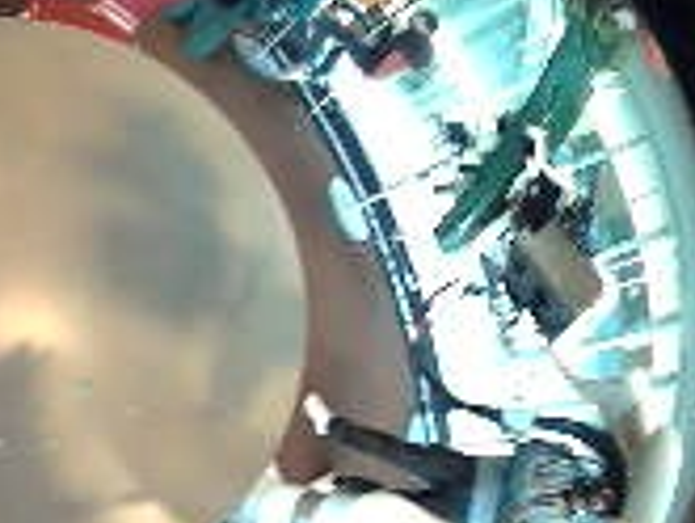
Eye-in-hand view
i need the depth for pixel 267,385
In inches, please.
18.7 inches
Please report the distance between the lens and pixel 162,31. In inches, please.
72.8 inches
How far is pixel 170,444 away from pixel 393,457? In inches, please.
56.7 inches
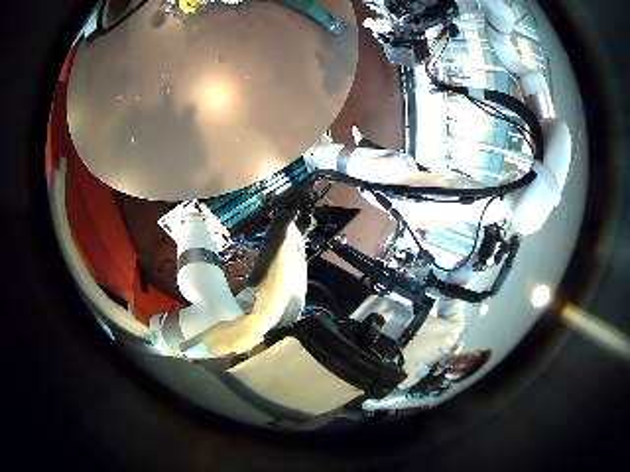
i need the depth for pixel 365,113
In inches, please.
71.8 inches
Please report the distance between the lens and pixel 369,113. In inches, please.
74.1 inches
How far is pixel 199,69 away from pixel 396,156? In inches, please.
17.4 inches
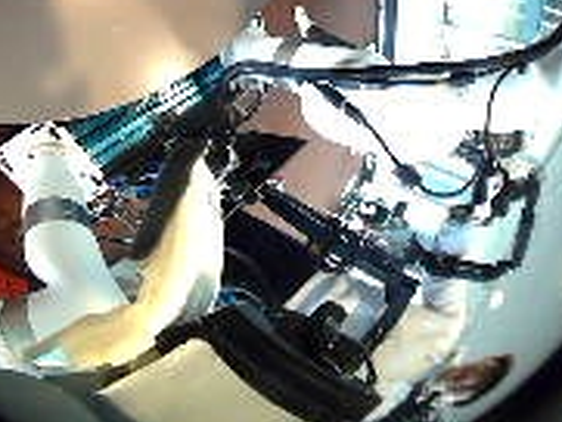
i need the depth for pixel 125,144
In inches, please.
14.6 inches
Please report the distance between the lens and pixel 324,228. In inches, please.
30.2 inches
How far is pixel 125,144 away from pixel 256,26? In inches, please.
14.3 inches
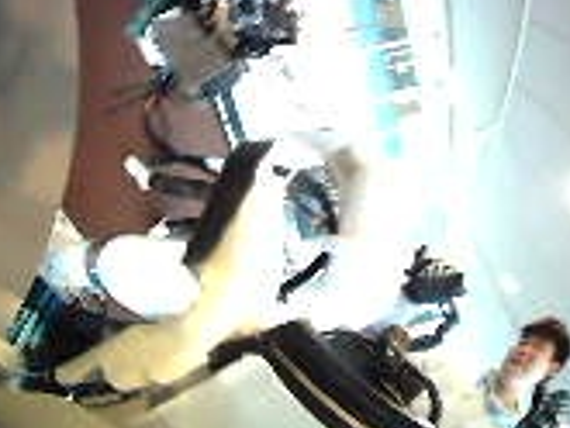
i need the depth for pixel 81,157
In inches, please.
47.8 inches
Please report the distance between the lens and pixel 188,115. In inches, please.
93.5 inches
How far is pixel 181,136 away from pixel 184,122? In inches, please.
6.8 inches
